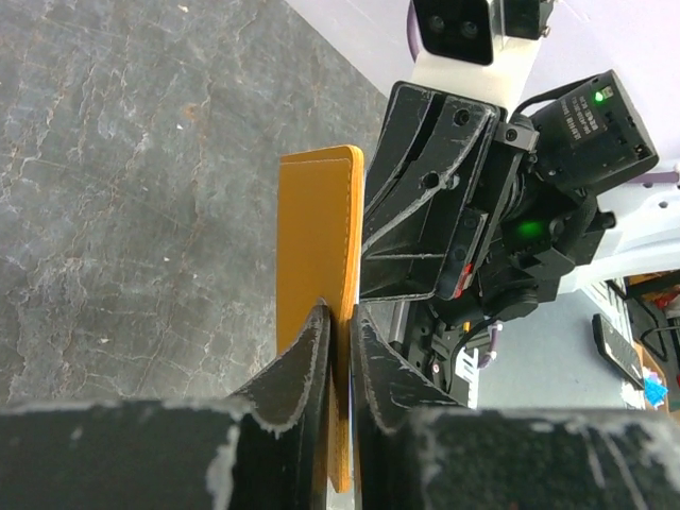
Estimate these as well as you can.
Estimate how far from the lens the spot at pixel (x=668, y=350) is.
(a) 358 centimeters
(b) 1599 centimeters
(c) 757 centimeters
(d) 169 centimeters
(a)
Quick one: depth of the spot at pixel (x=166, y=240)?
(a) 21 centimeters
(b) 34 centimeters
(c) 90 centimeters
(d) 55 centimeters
(b)
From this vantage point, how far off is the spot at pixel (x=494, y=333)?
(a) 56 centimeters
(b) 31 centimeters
(a)
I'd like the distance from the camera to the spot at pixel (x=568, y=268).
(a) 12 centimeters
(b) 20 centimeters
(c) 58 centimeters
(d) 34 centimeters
(d)
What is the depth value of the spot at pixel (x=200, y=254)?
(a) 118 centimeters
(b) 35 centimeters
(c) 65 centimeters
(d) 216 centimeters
(b)
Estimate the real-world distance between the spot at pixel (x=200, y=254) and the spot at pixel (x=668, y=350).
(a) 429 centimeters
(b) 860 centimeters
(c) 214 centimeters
(a)
